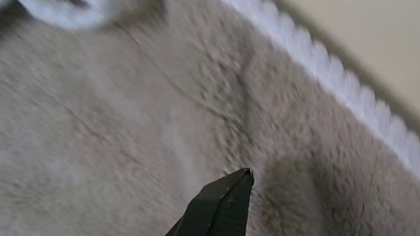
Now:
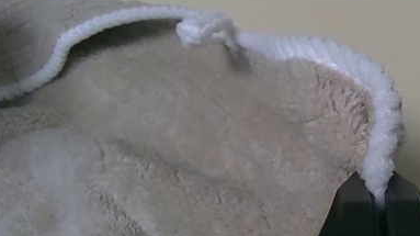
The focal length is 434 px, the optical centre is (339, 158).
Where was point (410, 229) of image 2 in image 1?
on the gripper
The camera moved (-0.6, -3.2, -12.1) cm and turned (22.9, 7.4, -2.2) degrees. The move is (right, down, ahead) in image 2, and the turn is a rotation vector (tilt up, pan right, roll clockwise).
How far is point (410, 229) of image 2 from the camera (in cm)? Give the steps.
Match in image 1: it moves with the camera, so can't triangulate
Depth ≈ 9.6 cm
